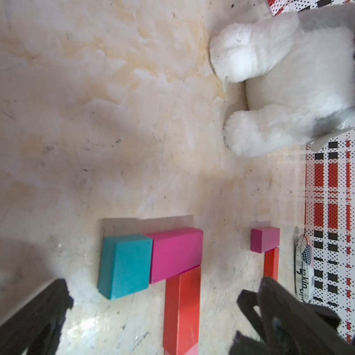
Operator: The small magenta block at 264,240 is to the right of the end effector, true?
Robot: yes
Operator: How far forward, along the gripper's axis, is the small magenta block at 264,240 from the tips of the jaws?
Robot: 15.5 cm
